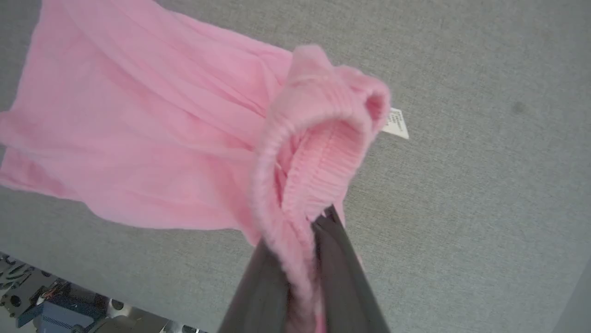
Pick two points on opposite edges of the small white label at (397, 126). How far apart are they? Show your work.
Physical size: about 1.7 cm
Endpoints: (395, 135), (402, 112)
Apparent size = sqrt((402 - 395)^2 + (135 - 112)^2) = 24 px
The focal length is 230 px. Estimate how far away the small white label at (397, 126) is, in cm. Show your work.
Depth = focal length * physical size / apparent size = 230 * 1.7 / 24 = 16.3 cm
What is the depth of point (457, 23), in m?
0.166
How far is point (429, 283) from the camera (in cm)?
18.2
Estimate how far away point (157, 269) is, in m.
0.174
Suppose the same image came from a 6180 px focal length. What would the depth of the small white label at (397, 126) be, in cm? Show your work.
Depth = focal length * physical size / apparent size = 6180 * 1.7 / 24 = 437.8 cm
